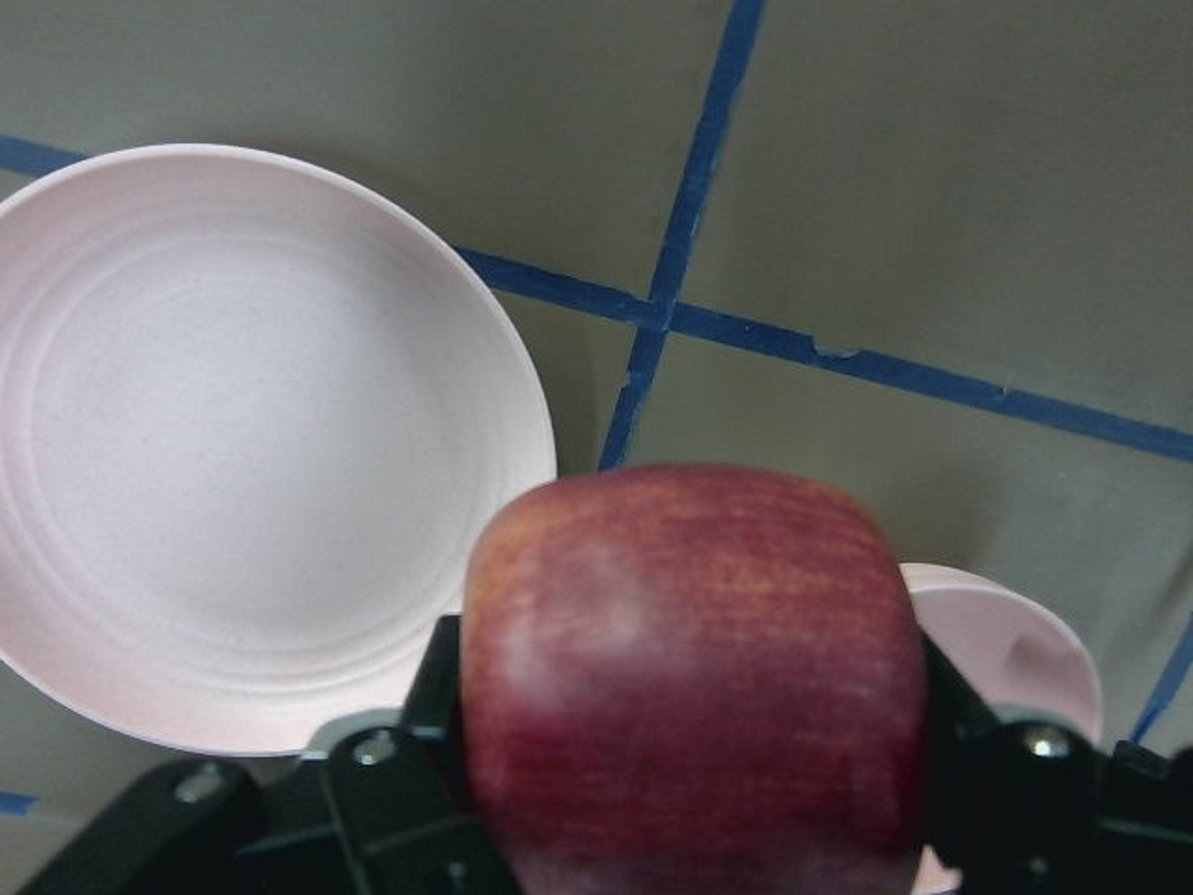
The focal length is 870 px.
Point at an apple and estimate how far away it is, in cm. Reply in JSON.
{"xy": [694, 679], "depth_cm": 11.3}
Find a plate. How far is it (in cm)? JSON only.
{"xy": [274, 409], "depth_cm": 28.1}
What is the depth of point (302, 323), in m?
0.273
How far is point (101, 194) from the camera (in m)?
0.242
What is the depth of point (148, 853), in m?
0.088
